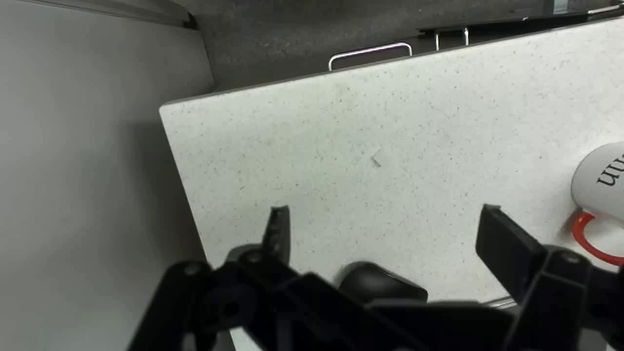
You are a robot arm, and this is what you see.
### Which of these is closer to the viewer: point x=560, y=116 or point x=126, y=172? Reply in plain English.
Pretty sure it's point x=560, y=116.

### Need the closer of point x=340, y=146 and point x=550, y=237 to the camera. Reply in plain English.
Closer: point x=340, y=146

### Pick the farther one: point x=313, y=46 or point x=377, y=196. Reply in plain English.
It's point x=313, y=46.

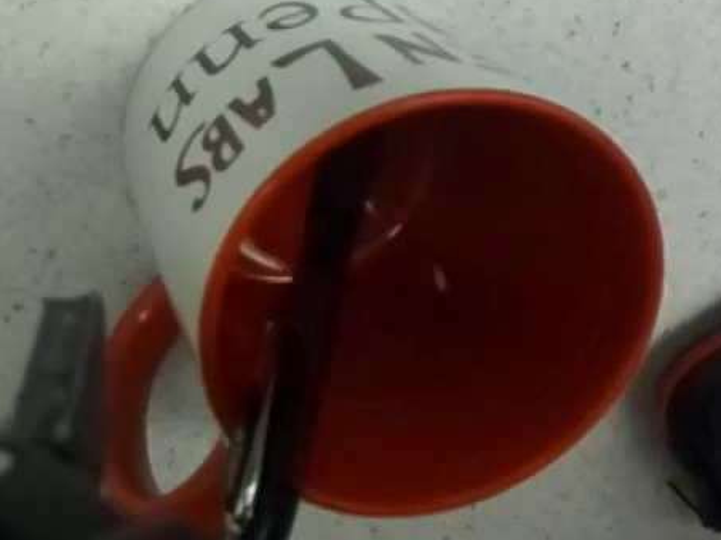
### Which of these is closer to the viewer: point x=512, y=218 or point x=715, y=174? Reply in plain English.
Pretty sure it's point x=512, y=218.

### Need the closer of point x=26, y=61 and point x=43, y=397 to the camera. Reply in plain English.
Closer: point x=43, y=397

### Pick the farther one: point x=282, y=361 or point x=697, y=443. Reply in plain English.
It's point x=697, y=443.

